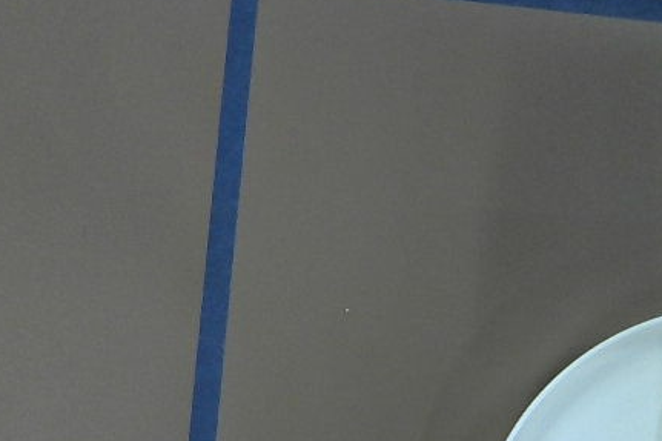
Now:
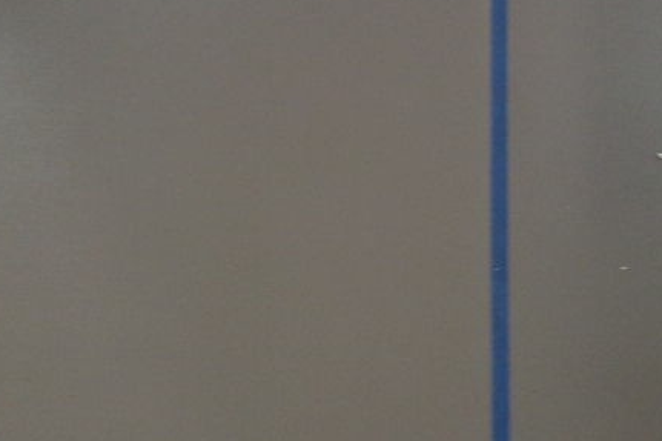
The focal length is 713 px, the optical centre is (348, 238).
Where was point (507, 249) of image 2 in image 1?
out of view
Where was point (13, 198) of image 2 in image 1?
out of view
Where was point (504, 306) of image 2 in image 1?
out of view
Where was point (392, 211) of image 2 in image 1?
out of view
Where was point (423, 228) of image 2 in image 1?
out of view
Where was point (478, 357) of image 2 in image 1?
out of view
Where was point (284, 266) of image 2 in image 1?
out of view
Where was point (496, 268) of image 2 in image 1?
out of view
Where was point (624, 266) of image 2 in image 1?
out of view
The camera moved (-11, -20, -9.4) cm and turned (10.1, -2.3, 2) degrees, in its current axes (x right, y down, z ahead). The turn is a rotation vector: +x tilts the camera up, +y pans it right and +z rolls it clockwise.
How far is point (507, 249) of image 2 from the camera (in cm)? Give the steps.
In image 1: out of view, so can't triangulate
Estimated depth ≈ 39.9 cm
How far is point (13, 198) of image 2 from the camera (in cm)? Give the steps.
In image 1: out of view, so can't triangulate
Estimated depth ≈ 40.0 cm
